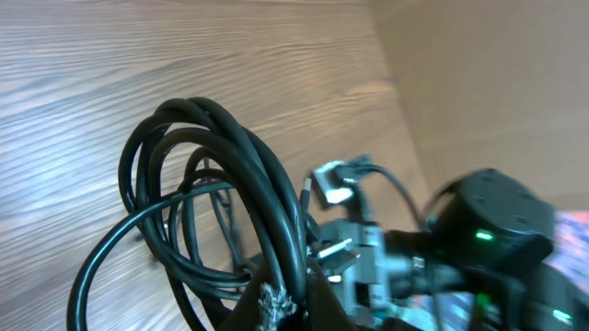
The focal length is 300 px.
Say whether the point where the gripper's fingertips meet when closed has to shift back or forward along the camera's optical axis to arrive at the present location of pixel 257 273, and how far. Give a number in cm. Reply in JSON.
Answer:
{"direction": "back", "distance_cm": 1.7}

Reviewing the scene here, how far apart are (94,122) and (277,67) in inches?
12.49

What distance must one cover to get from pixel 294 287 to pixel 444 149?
0.869 m

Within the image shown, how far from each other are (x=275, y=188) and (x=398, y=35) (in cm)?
84.7

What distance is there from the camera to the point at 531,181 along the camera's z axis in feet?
2.398

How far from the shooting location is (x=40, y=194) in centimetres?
29.6

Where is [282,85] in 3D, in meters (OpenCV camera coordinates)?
(-0.024, -0.147, 0.549)

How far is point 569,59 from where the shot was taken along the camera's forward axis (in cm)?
60.9

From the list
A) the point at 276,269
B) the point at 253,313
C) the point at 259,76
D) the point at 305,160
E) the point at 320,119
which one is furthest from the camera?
the point at 320,119

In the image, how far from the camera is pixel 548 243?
0.199 m

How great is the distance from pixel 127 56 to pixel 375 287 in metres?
0.384

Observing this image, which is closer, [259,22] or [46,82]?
[46,82]

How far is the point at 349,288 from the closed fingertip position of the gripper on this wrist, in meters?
0.131

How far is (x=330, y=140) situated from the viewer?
623 millimetres

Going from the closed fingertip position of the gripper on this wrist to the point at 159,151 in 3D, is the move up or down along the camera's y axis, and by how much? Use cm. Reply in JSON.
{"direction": "up", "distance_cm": 4.0}

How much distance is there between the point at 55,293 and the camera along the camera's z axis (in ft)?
0.957

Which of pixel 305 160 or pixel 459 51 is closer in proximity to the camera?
pixel 305 160

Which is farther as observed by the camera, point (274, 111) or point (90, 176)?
point (274, 111)

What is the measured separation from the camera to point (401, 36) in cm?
79.6

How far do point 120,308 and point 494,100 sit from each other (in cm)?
84.2

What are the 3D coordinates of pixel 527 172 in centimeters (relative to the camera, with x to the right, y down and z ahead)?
(57.2, 1.6, 72.9)

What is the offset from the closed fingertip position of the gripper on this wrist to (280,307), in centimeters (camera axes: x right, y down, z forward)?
(-0.3, 0.3, -1.9)

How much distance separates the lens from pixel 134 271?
341 mm

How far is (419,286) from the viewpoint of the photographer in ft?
0.818

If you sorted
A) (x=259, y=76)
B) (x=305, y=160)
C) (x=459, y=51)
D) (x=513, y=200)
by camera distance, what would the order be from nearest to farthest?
1. (x=513, y=200)
2. (x=259, y=76)
3. (x=305, y=160)
4. (x=459, y=51)

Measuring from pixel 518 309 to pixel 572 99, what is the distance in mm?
626

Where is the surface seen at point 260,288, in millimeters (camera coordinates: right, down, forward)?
(-8, 29, 70)
